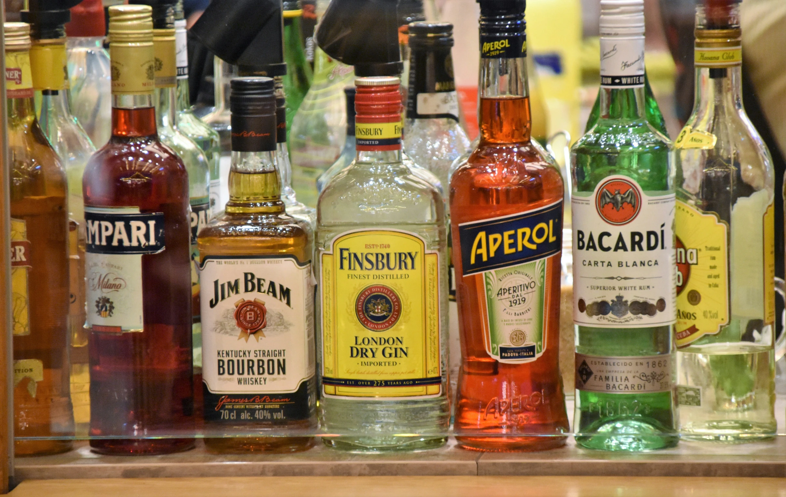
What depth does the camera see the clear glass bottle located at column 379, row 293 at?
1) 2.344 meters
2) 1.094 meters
2
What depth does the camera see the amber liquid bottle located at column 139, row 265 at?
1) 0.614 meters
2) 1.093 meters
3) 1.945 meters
2
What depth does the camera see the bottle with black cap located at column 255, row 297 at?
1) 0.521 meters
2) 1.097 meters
2
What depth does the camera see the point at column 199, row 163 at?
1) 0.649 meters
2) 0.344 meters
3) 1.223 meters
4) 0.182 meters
3
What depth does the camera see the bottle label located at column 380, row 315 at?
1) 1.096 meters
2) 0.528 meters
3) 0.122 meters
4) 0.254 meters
1
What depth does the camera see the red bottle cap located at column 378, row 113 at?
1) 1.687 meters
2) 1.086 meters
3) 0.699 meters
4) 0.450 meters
2
